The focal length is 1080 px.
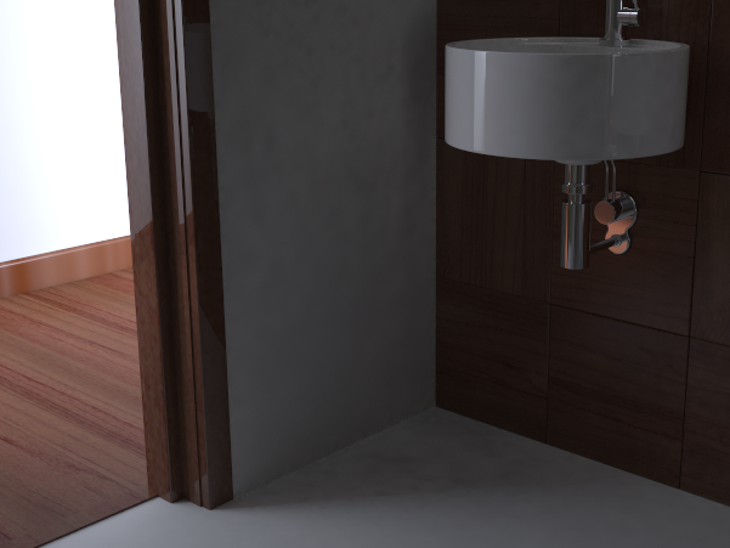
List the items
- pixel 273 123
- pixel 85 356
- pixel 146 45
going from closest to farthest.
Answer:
pixel 146 45, pixel 273 123, pixel 85 356

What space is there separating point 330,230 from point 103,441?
70 cm

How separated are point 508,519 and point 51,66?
2174mm

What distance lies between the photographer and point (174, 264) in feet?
6.49

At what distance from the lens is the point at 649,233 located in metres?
2.03

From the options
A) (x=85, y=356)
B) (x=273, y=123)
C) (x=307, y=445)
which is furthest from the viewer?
(x=85, y=356)

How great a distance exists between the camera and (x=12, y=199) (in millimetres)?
3394

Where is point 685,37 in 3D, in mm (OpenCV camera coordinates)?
(574, -424, 1899)

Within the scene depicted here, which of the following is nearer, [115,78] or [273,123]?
[273,123]

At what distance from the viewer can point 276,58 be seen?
1.99m

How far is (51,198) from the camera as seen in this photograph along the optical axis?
137 inches

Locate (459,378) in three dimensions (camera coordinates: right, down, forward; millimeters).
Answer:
(217, 238, 2458)

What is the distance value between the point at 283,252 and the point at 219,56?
405mm

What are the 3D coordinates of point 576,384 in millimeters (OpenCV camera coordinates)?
(439, 230, 2231)

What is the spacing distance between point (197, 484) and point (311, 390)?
300mm

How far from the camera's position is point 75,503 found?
210 centimetres

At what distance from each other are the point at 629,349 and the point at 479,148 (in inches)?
24.0

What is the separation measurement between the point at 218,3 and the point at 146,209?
1.28 ft

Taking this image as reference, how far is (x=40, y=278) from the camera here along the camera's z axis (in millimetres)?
3486

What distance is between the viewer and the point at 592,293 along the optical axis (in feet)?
7.06

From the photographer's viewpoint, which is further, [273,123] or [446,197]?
[446,197]

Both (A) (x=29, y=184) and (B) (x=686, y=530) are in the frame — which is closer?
(B) (x=686, y=530)

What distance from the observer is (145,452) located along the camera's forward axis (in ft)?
7.59
